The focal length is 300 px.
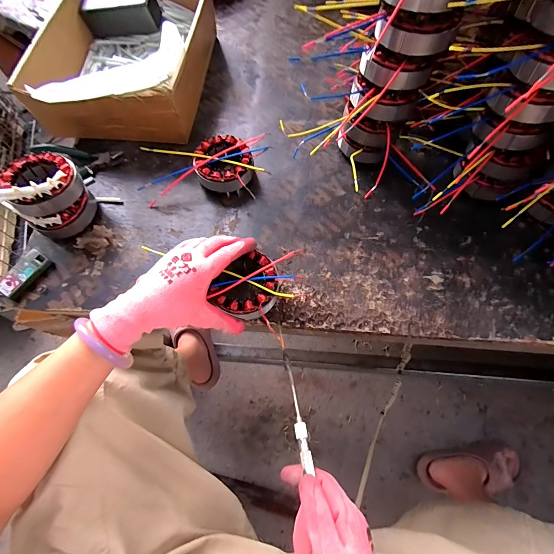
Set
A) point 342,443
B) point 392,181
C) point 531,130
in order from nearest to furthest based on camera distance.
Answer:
point 531,130, point 392,181, point 342,443

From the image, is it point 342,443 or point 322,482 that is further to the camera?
point 342,443

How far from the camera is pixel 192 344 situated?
0.689 m

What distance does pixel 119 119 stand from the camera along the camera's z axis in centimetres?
46.9

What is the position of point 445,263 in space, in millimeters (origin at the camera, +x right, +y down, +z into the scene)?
(226, -19, 407)

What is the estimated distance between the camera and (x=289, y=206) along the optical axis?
45.2cm

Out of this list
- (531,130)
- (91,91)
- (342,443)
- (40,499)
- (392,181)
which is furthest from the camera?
(342,443)

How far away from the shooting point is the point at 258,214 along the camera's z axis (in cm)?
44.6

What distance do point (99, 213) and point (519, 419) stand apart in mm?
1073

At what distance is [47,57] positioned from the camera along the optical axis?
0.490 meters

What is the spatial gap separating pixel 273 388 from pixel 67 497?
2.023 feet

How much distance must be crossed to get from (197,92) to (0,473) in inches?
22.23

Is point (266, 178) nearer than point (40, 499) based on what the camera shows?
No

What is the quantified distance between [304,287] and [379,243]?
0.408 feet

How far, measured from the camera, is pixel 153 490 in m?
0.346

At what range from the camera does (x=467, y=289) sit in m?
0.389

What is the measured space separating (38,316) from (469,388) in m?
1.088

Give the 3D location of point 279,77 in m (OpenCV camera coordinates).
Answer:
(0.004, -0.375, 0.570)

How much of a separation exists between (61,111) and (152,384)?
1.437 ft

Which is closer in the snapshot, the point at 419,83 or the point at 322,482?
the point at 322,482

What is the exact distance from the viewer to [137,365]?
1.414 feet

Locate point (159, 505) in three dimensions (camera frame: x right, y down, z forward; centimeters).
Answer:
(-13.4, 25.9, 34.5)

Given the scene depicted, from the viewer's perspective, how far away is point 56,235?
0.420 metres
